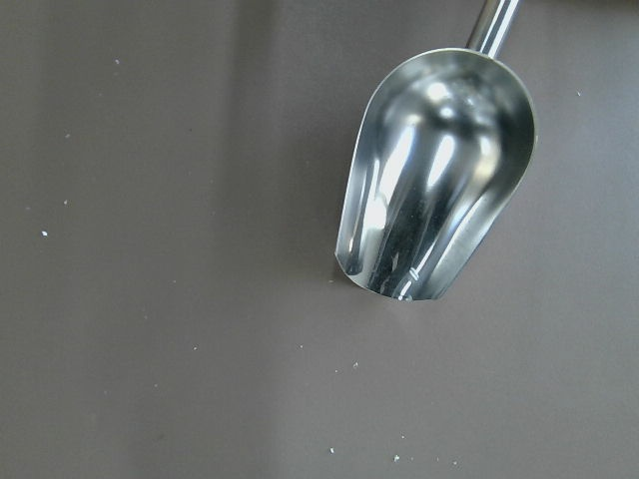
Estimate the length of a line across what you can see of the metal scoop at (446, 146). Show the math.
Physical size ≈ 9.6 cm
Endpoints: (361, 121), (525, 169)
Size in pixels = √((525 − 361)² + (169 − 121)²) = 171 px
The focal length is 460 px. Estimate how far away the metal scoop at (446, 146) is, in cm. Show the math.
Depth = focal length × physical size / size in pixels = 460 × 9.6 / 171 = 25.8 cm
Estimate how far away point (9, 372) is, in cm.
28.7
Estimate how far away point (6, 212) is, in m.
0.291
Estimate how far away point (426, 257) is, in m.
0.274
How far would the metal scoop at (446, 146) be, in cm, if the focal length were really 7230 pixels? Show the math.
Depth = focal length × physical size / size in pixels = 7230 × 9.6 / 171 = 405.9 cm
